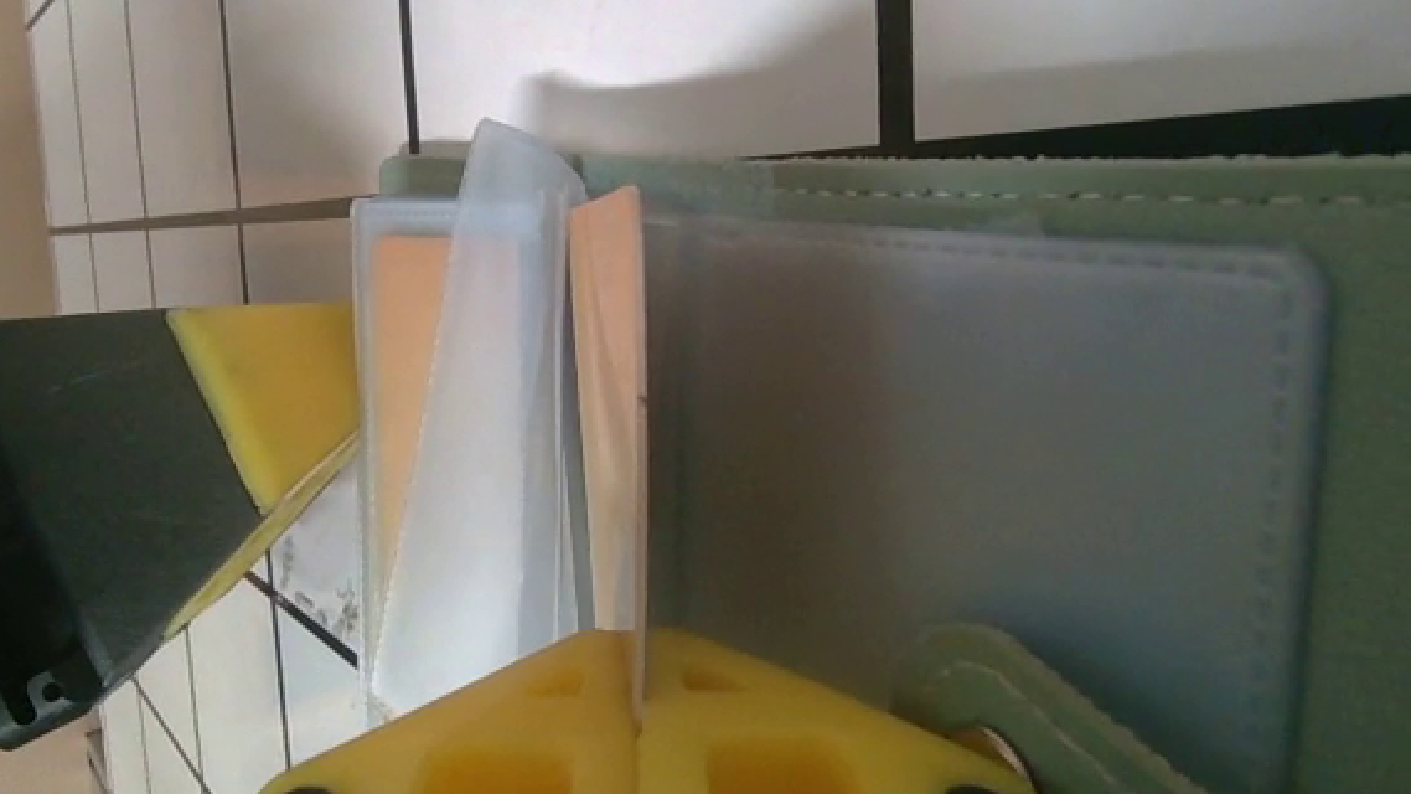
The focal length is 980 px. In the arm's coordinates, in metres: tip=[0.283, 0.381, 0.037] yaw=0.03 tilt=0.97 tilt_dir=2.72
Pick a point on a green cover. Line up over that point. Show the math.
Green cover: at (1342, 212)
Going straight down, the gripper lands at: (801, 624)
Gap right in the picture ≈ 0.047 m
Gap up in the picture ≈ 0.044 m
Picture right, in the arm's axes = (cos(yaw), sin(yaw)) = (cos(0.03), sin(0.03)) = (1.000, 0.030)
Picture up, in the arm's axes = (-sin(yaw), cos(yaw)) = (-0.030, 1.000)
Move = gap right * picture right + gap up * picture up = 0.047 * (1.000, 0.030) + 0.044 * (-0.030, 1.000) = (0.046, 0.045) m
Target = tip + move = (0.283, 0.381) + (0.046, 0.045) = (0.329, 0.426) m
Distance to move = sqrt(0.046^2 + 0.045^2) = 0.064 m
Lined up already (within 0.02 m)? 0.064 >= 0.02, so no
